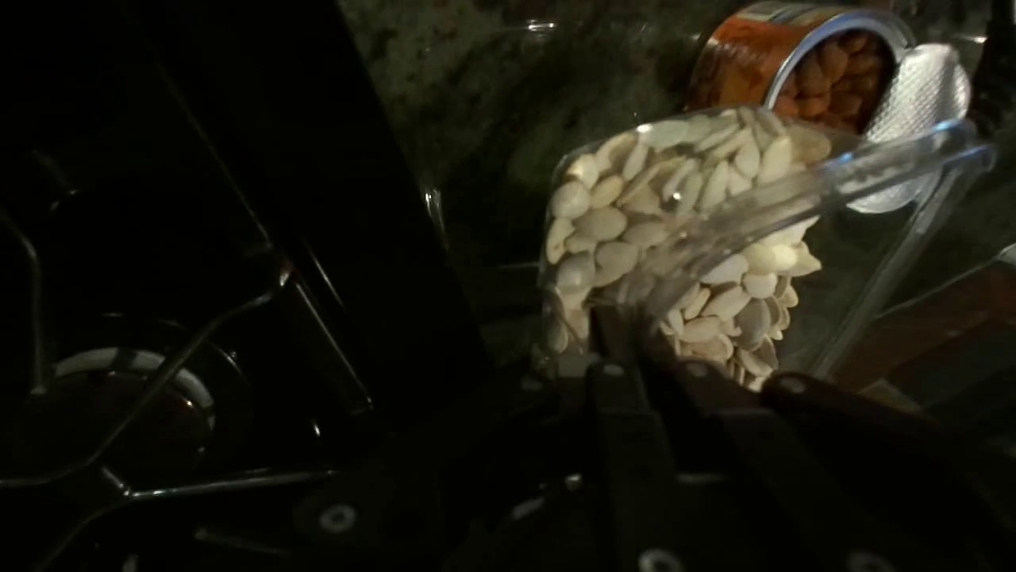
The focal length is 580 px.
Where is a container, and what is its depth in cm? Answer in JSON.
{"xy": [763, 50], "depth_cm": 25.6}
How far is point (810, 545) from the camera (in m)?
0.072
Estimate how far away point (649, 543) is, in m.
0.071
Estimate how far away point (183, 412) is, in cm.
27.0
